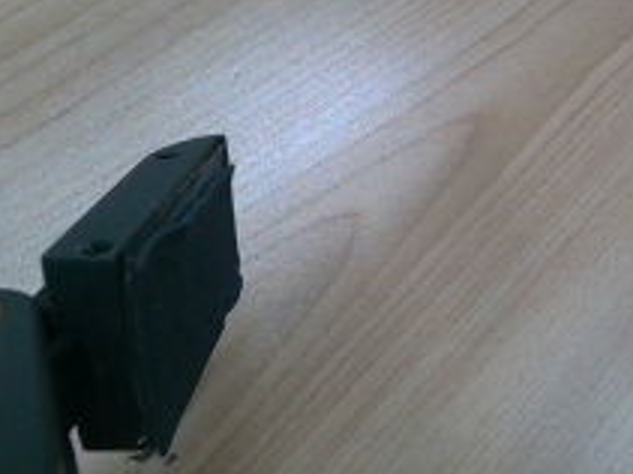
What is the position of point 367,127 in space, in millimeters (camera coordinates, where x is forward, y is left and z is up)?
(148, -12, 25)

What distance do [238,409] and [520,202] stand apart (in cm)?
7.6

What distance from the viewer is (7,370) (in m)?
0.069

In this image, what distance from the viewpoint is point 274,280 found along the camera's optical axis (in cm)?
13.5

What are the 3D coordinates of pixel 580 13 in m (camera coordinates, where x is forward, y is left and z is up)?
(0.167, -0.072, 0.061)

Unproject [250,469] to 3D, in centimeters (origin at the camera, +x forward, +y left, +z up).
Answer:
(12.4, 1.1, -4.2)

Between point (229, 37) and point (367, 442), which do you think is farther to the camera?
point (229, 37)

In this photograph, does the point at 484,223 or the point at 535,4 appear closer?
the point at 484,223

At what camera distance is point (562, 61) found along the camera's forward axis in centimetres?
16.1

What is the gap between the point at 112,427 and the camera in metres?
0.081

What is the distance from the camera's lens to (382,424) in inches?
5.07

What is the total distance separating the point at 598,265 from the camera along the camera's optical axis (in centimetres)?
14.4

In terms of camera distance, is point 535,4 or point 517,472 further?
point 535,4

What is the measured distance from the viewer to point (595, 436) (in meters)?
0.133

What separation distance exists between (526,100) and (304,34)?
57mm

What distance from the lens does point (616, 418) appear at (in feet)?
0.441

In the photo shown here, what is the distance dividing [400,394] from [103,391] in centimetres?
6.7

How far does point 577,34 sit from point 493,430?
0.345 feet

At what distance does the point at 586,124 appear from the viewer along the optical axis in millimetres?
156

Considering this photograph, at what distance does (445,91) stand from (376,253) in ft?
0.147
